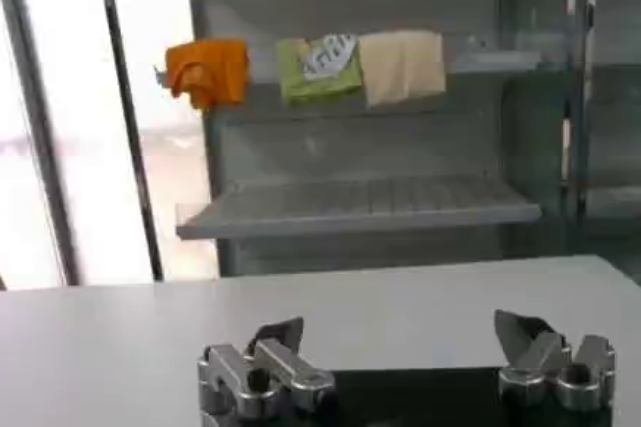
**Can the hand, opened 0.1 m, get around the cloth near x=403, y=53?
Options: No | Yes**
No

